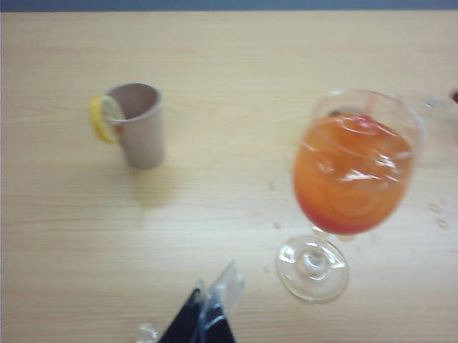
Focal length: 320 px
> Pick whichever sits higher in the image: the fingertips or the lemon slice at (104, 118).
the lemon slice at (104, 118)
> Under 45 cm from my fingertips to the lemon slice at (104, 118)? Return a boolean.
true
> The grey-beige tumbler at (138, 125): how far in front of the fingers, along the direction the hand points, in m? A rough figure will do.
around 0.29 m
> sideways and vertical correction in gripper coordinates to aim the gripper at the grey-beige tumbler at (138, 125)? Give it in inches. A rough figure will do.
4 in to the left / 2 in down
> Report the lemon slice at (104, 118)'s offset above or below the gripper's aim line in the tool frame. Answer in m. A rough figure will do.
0.04 m down
